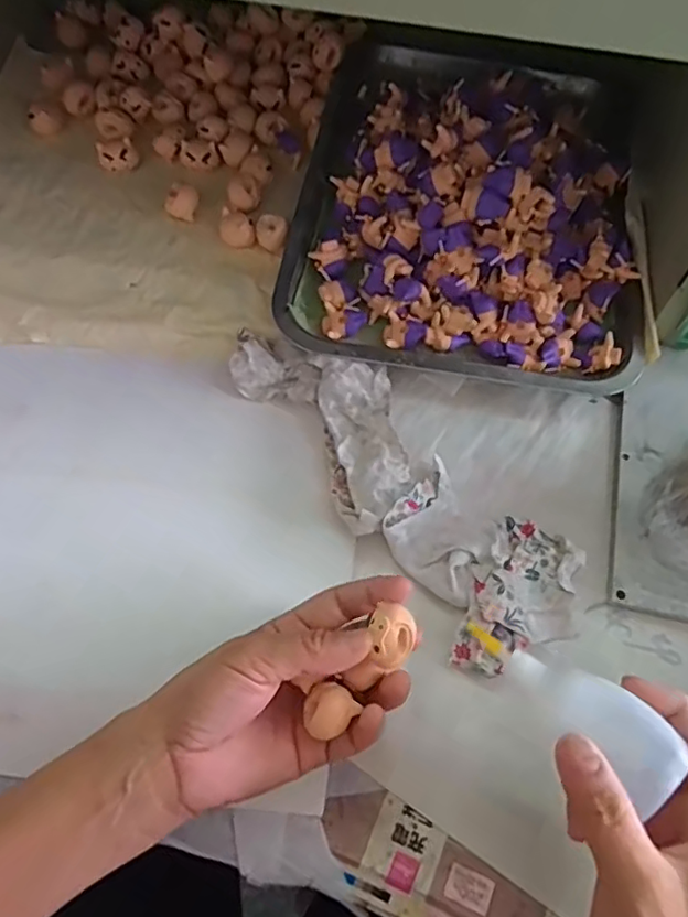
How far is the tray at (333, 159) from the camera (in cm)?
48.1
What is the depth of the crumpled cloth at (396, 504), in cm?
40.9
